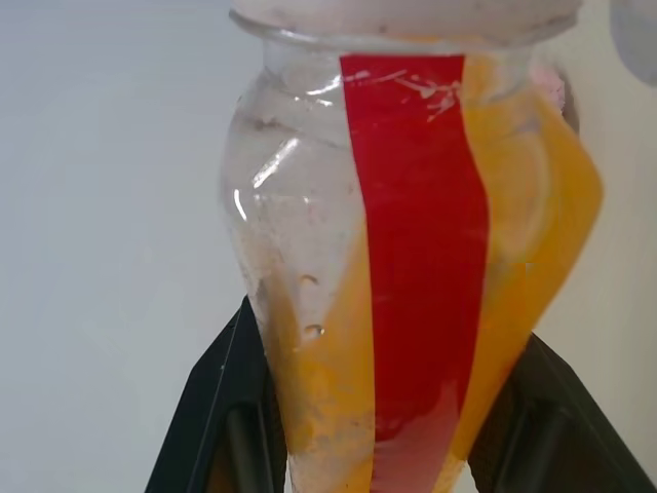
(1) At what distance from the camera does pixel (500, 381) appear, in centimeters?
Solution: 6.7
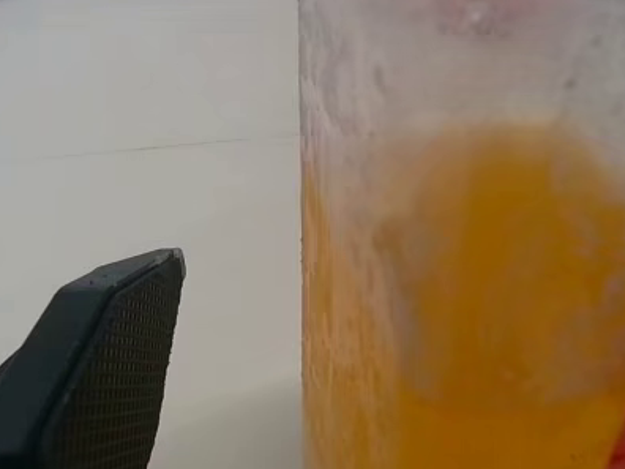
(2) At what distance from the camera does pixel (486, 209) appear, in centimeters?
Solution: 7.5
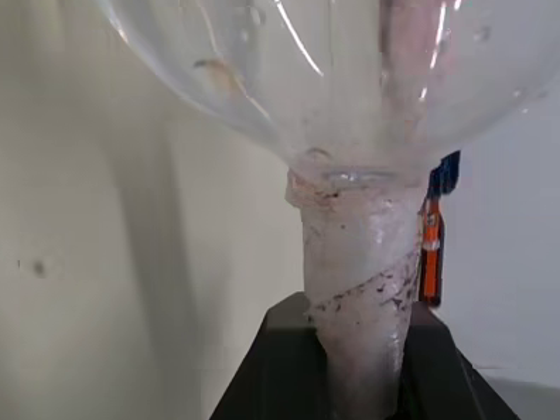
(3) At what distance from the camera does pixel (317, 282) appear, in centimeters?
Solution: 6.8
